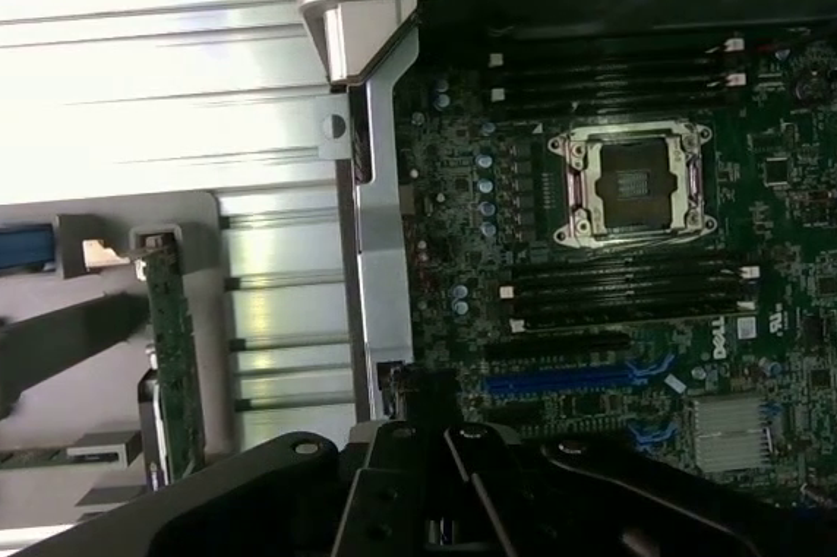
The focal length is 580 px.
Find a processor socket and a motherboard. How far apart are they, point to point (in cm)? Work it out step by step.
Processor socket: pixel (632, 173), depth ≈ 35.1 cm
Motherboard: pixel (629, 209), depth ≈ 35.2 cm
Gap in the image plane ≈ 2.2 cm
Depth gap = 35.2 - 35.1 = 0.1 cm
Total distance = sqrt(gap in the image plane^2 + depth gap^2) = sqrt(2.2^2 + 0.1^2) = 2.2 cm
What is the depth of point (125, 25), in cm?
36.5
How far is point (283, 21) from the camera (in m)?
0.36
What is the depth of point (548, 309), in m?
0.35
